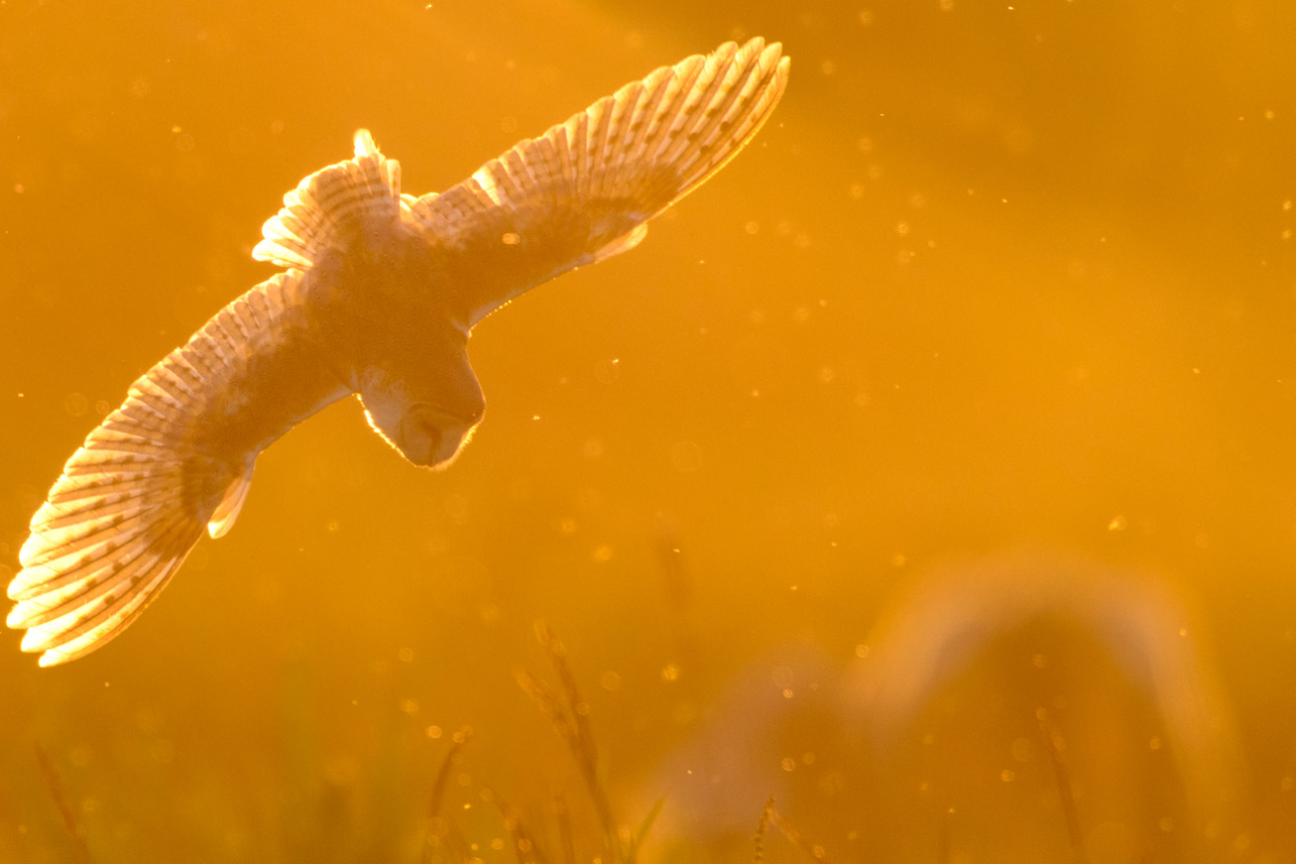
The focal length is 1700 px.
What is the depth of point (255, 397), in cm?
150.0
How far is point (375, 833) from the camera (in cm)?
196.1
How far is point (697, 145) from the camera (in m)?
1.556
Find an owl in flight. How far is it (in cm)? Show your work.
Position in the image: (367, 330)
Endpoints: (7, 593), (772, 44)
Apparent size = sqrt((772 - 7)^2 + (593 - 44)^2) = 942 px
Real size ≈ 84.0 cm
Distance from the camera = focal length * real size / apparent size = 1700 * 84.0 / 942 = 151.6 cm
